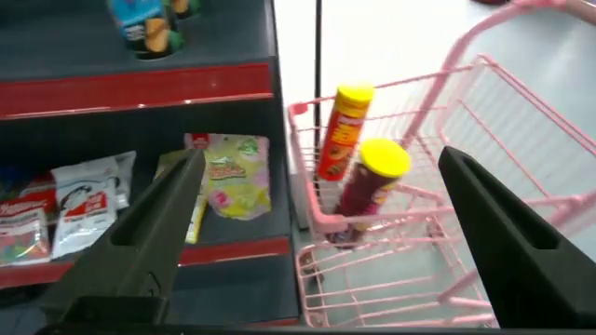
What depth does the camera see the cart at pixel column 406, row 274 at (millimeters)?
1163mm
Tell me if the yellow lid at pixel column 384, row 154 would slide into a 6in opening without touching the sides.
Yep
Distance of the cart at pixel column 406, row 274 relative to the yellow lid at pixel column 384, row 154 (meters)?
0.913m
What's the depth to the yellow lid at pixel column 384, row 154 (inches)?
16.1in
